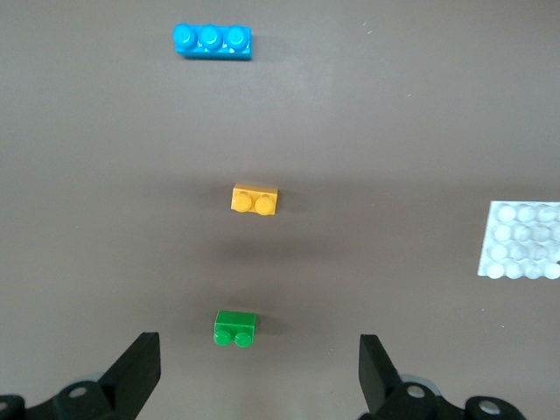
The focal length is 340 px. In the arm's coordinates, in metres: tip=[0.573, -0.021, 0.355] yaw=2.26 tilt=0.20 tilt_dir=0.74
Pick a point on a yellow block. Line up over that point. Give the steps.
Yellow block: at (254, 199)
Going straight down, the gripper lands at: (272, 189)
Offset right in the picture ≈ -0.026 m
Offset up in the picture ≈ -0.011 m
Picture right, in the arm's axes = (cos(yaw), sin(yaw)) = (cos(2.26), sin(2.26)) = (-0.636, 0.772)
Picture up, in the arm's axes = (-sin(yaw), cos(yaw)) = (-0.772, -0.636)
Move = offset right * picture right + offset up * picture up = -0.026 * (-0.636, 0.772) + (-0.011) * (-0.772, -0.636) = (0.025, -0.013) m
New position = tip + move = (0.573, -0.021) + (0.025, -0.013) = (0.598, -0.034) m
Distance to move = sqrt(0.025^2 + (-0.013)^2) = 0.028 m
Lined up already (within 0.02 m)? 0.028 >= 0.02, so no
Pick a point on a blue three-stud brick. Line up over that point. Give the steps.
Blue three-stud brick: at (197, 41)
Going straight down, the gripper lands at: (272, 189)
Offset right in the picture ≈ -0.087 m
Offset up in the picture ≈ 0.193 m
Picture right, in the arm's axes = (cos(yaw), sin(yaw)) = (cos(2.26), sin(2.26)) = (-0.636, 0.772)
Picture up, in the arm's axes = (-sin(yaw), cos(yaw)) = (-0.772, -0.636)
Move = offset right * picture right + offset up * picture up = -0.087 * (-0.636, 0.772) + 0.193 * (-0.772, -0.636) = (-0.094, -0.190) m
New position = tip + move = (0.573, -0.021) + (-0.094, -0.190) = (0.479, -0.211) m
Distance to move = sqrt((-0.094)^2 + (-0.190)^2) = 0.212 m
Lined up already (within 0.02 m)? 0.212 >= 0.02, so no
